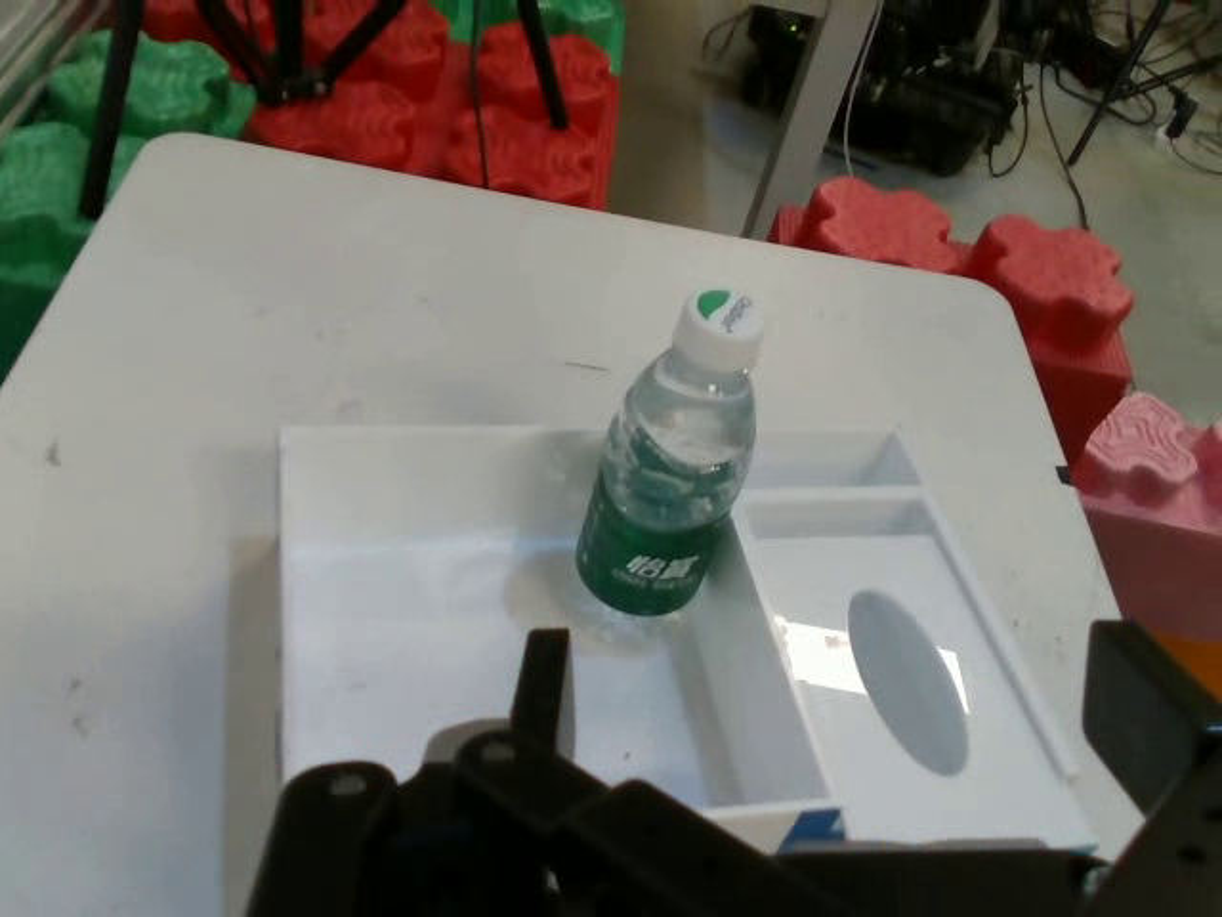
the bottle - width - 2.4 in
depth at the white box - 21.3 in
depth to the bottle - 18.0 in
